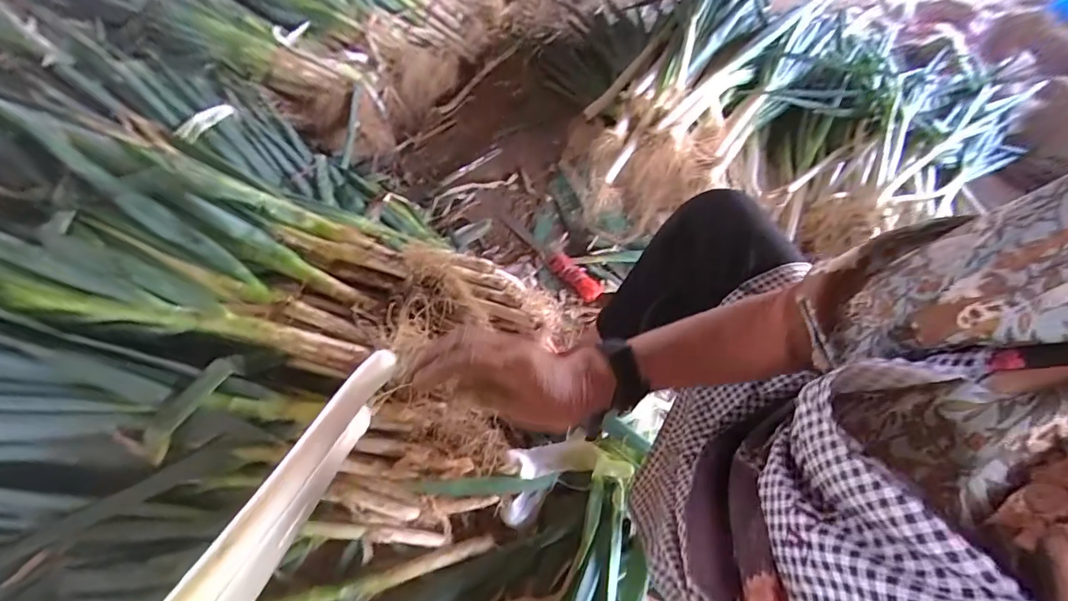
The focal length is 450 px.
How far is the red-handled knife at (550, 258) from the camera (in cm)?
112.1
